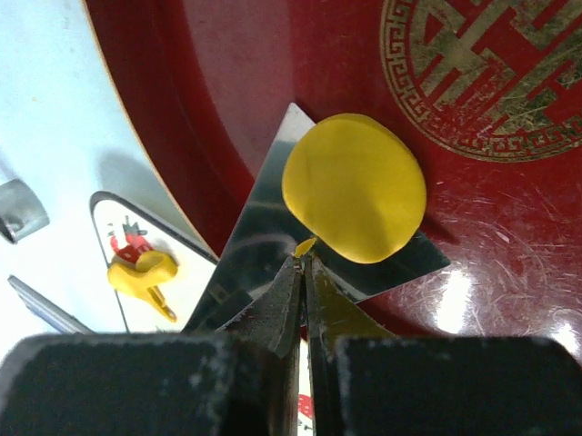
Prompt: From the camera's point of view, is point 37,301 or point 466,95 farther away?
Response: point 37,301

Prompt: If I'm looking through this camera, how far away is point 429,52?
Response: 11.4 cm

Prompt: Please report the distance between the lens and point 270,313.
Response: 9.0 cm

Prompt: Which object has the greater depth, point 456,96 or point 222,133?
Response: point 222,133

